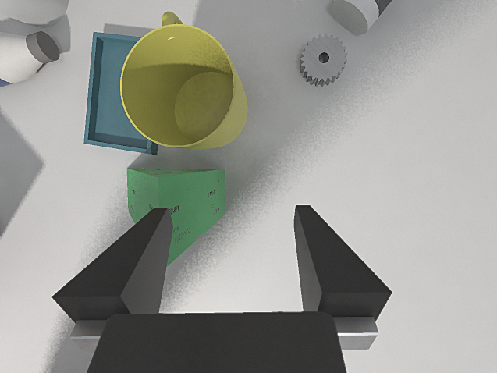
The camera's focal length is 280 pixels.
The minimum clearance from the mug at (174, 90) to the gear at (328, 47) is 6.3 cm.
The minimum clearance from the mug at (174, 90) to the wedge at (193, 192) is 1.9 cm.
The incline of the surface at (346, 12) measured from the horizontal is 90°.
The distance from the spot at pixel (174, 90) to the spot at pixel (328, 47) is 16.7 cm.
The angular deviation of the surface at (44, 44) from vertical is 0°.
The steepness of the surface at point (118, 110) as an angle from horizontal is 0°.
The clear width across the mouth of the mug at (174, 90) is 9.0 cm.
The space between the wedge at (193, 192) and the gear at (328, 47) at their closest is 13.1 cm.
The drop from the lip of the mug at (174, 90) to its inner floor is 9.9 cm.
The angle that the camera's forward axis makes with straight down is 9°.
